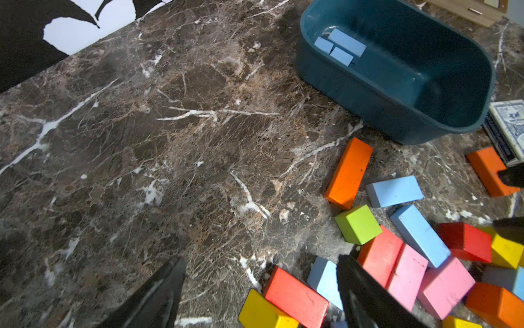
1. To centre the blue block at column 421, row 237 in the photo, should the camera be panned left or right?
right
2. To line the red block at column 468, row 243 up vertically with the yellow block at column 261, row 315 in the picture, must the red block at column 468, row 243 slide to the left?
yes
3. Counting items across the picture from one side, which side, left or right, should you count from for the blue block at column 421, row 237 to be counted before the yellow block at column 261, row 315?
right
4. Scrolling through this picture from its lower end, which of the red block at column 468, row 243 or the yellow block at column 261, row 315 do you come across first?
the yellow block
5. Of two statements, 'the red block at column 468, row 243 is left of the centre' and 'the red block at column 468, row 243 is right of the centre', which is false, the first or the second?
the first
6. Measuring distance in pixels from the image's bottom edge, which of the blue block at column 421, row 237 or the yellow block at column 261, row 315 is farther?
the blue block
